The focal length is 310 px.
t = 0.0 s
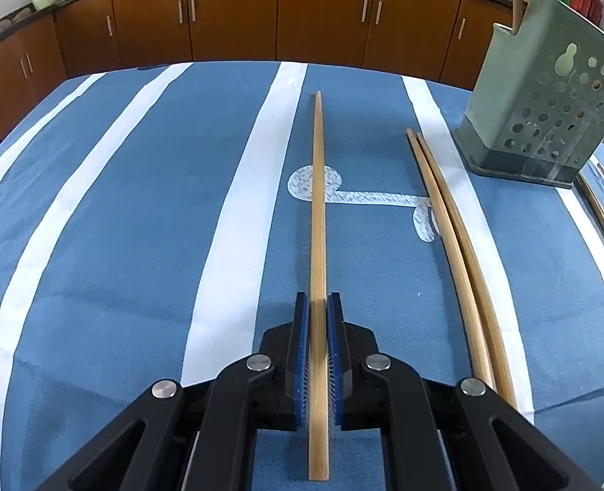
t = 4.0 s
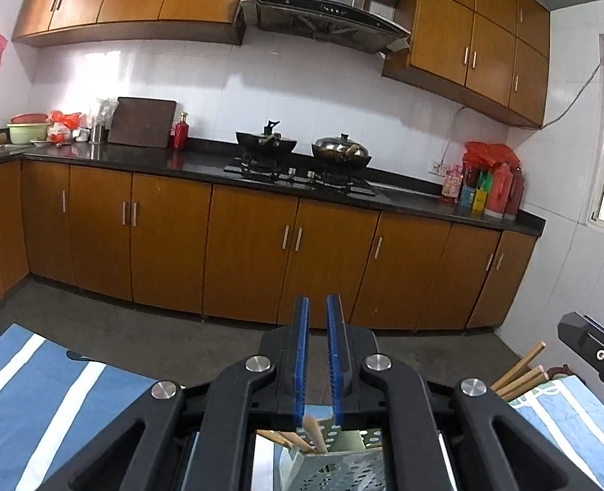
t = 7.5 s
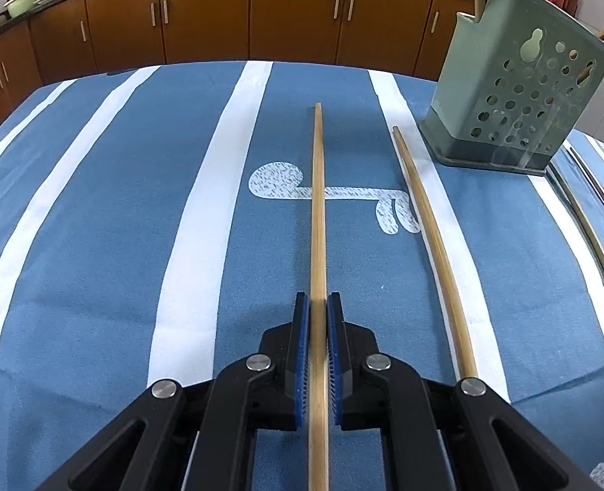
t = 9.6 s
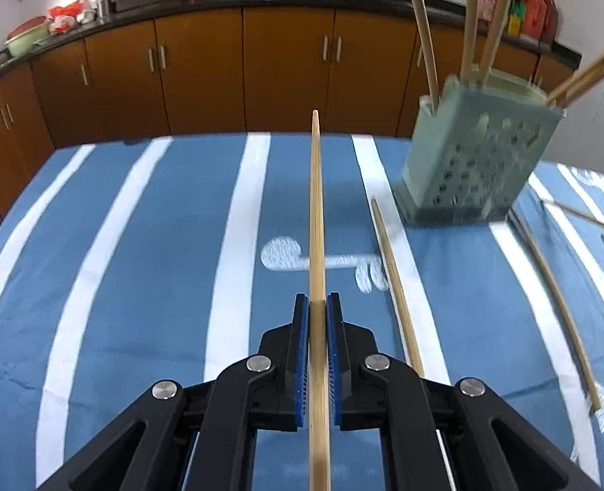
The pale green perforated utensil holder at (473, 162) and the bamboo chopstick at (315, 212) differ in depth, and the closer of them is the bamboo chopstick.
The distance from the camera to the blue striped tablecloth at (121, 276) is 0.220 m.
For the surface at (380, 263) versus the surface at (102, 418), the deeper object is the surface at (380, 263).
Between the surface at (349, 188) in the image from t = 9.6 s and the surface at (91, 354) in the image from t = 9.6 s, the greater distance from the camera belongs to the surface at (349, 188) in the image from t = 9.6 s.
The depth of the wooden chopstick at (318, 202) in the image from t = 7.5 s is 0.163 m.
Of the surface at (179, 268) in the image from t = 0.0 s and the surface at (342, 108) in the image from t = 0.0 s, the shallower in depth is the surface at (179, 268) in the image from t = 0.0 s.
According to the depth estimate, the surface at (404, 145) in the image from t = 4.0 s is 1.830 m from the camera.
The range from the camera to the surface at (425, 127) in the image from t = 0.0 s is 0.227 m.
